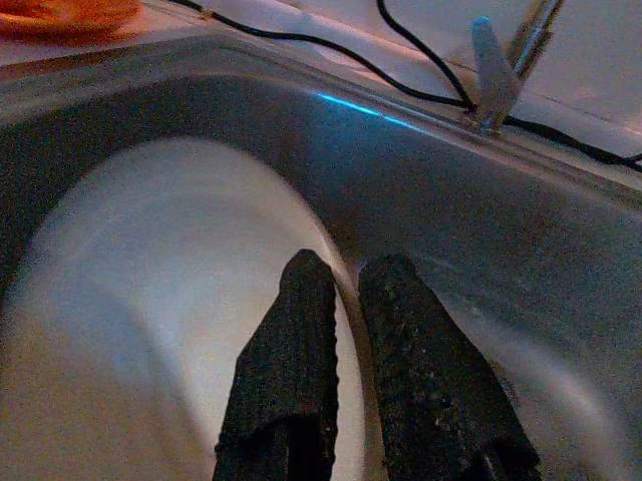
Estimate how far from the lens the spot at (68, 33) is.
9.3 inches.
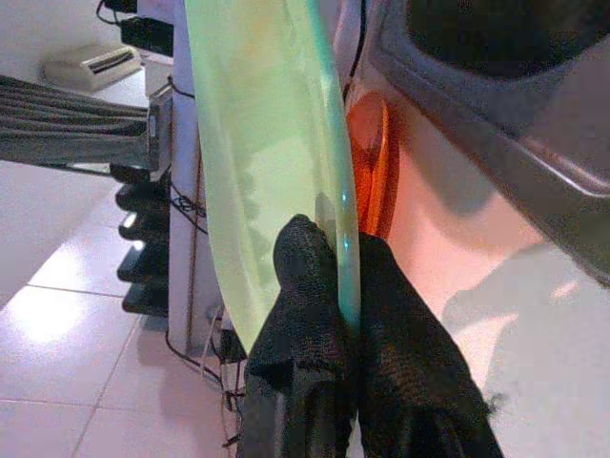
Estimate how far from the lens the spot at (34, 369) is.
27.8 inches.
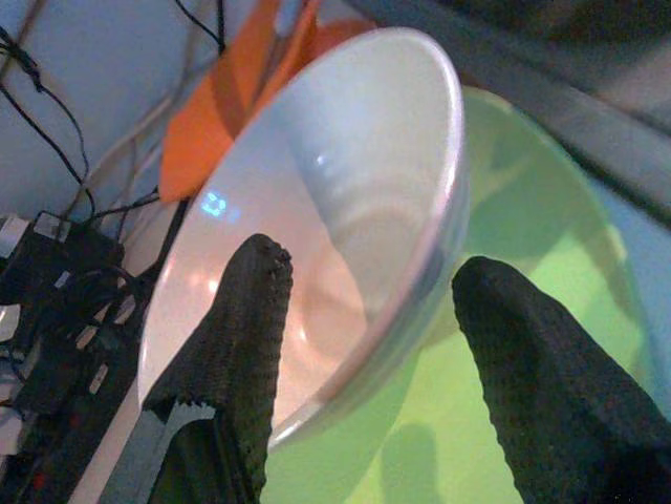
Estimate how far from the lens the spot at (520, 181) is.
6.4 inches.
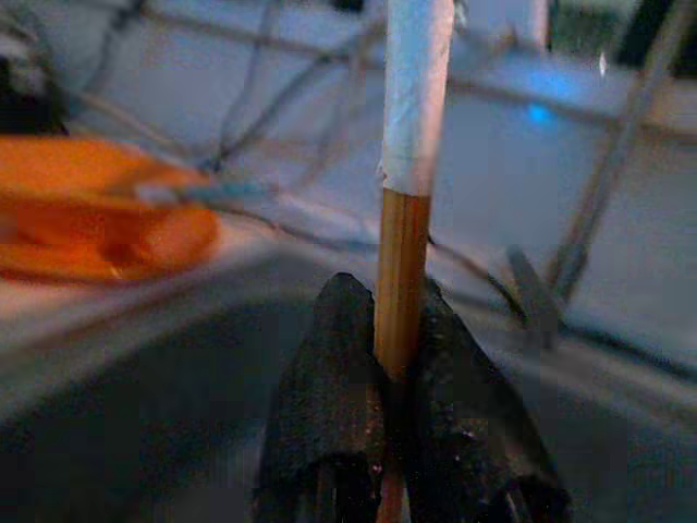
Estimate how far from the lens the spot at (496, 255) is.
16.4 inches.
